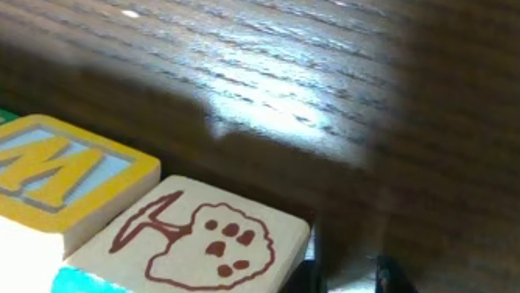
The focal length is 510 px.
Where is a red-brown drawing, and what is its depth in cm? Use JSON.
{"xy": [218, 254], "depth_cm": 8.4}
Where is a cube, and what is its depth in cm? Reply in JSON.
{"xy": [165, 287], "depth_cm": 7.6}
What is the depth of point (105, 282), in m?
0.075
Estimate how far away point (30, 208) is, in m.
0.080
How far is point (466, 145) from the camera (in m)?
0.087
